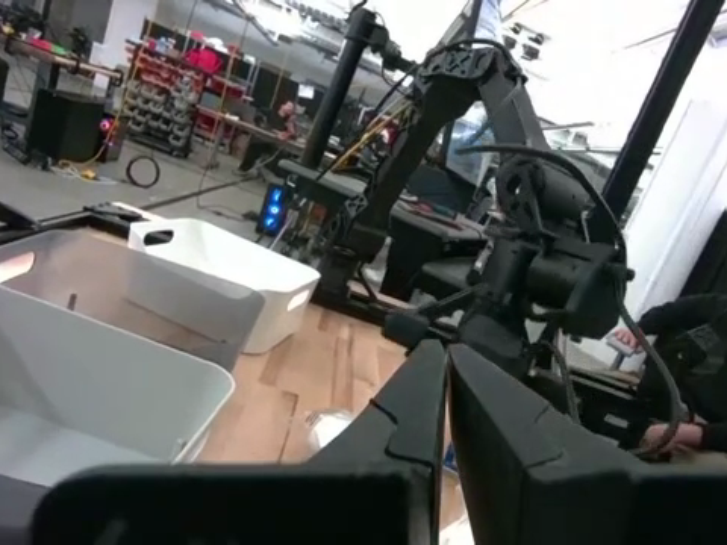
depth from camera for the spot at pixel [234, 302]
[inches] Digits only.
20.6
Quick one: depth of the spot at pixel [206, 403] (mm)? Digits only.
365
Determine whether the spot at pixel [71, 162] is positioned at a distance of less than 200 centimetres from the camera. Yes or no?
no
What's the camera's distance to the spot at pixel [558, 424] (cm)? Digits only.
6.6
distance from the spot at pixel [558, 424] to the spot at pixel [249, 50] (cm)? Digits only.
433.3
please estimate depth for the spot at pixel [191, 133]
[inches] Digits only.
162.1
